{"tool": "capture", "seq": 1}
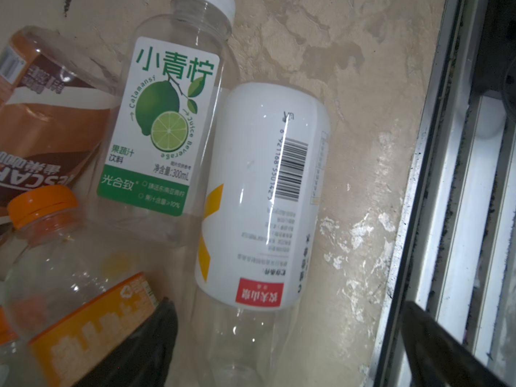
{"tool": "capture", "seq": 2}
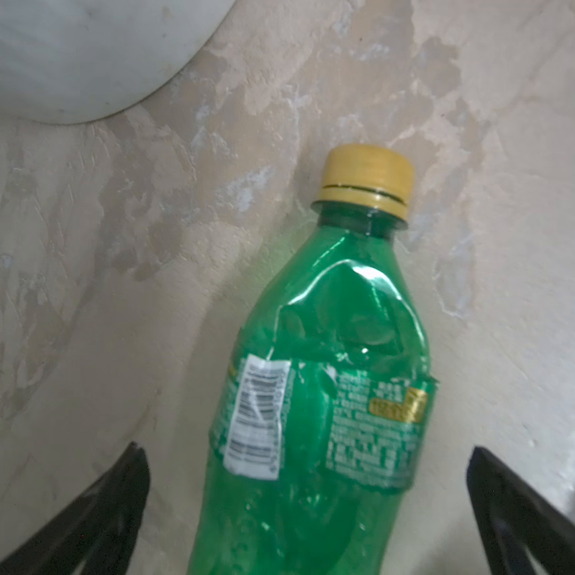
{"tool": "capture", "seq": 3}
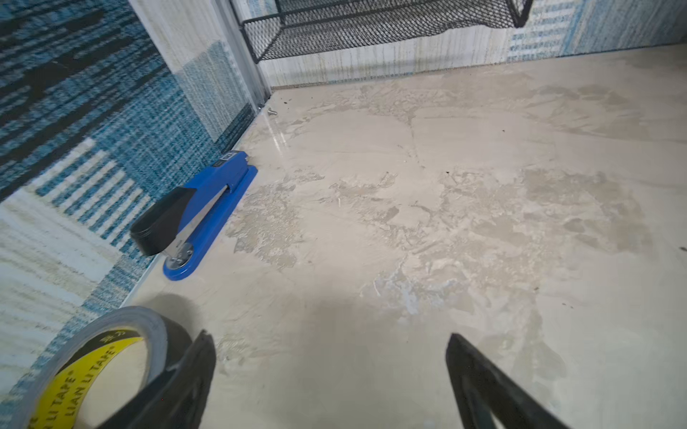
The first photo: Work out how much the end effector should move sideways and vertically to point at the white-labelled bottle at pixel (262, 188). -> About 1.1cm left and 3.1cm up.
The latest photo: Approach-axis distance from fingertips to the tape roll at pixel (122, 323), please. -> 6.6cm from the fingertips.
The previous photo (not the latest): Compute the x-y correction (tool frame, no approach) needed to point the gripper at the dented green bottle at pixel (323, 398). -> Needs 0.6cm right and 1.3cm up to point at the dented green bottle at pixel (323, 398).
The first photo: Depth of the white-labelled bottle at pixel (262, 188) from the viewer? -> Roughly 11.3cm.
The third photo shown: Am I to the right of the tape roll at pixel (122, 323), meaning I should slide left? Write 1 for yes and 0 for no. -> 1
